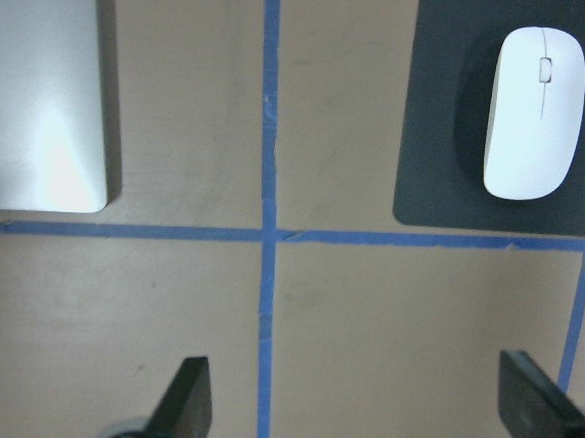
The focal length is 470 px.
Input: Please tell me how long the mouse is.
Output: 111 mm
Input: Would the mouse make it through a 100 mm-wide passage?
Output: Yep
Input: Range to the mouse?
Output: 295 mm
